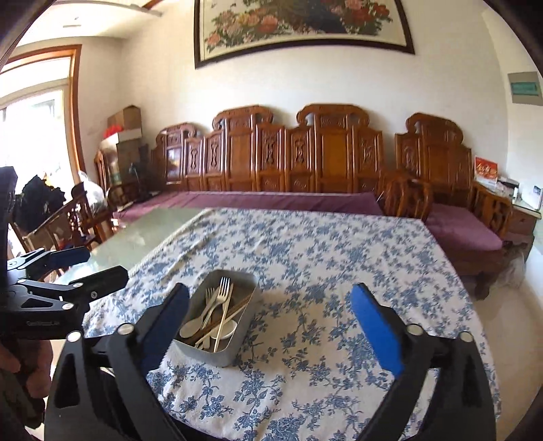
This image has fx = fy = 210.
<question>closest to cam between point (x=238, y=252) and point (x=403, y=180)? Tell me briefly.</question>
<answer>The nearer one is point (x=238, y=252).</answer>
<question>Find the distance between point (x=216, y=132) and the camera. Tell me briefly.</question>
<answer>About 157.6 cm from the camera.</answer>
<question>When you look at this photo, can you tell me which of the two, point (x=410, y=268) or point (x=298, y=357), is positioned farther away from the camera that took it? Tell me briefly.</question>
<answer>Probably point (x=410, y=268).</answer>
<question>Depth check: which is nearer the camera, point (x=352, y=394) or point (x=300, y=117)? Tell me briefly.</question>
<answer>Point (x=352, y=394) is nearer.</answer>
